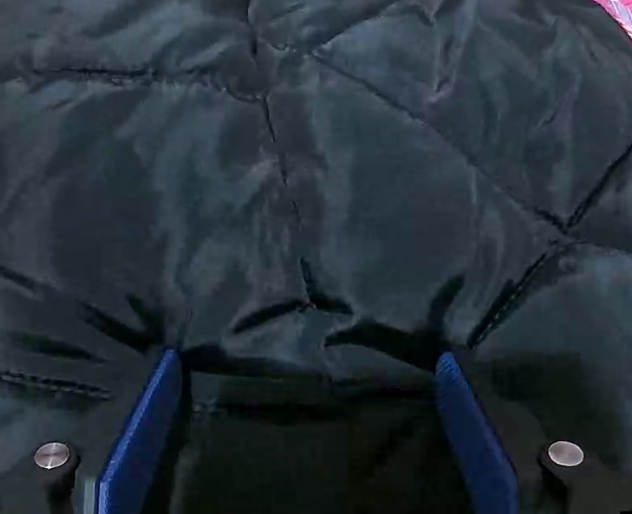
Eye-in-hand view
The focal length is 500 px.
- camera range to the surface at (320, 403) (centimetres): 10.7
- est. distance the surface at (313, 348) to the surface at (320, 403) (centimetres): 1.2
- the surface at (512, 36) camera depth (centimetres): 13.1
- viewer distance to the surface at (313, 348) (centimetres): 10.9
- straight-line distance the surface at (290, 196) to the surface at (222, 342) (centimetres): 3.8
- depth of the surface at (290, 196) (centimetres): 11.7
- the surface at (198, 155) depth (from camera) (centimetres): 12.0
- 3D distance between the surface at (198, 155) and the surface at (512, 36) (centimetres): 9.9
